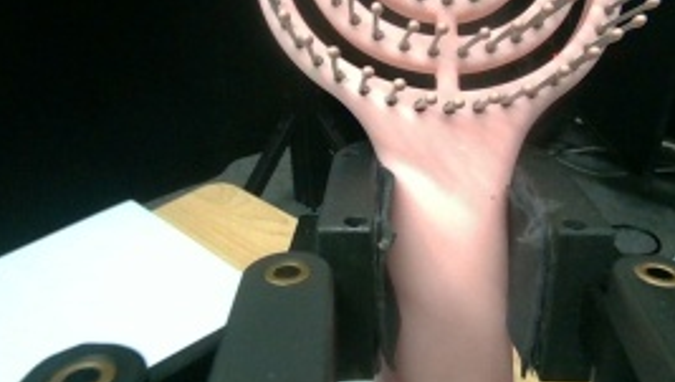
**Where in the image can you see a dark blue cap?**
I don't see a dark blue cap.

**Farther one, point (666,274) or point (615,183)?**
Point (615,183).

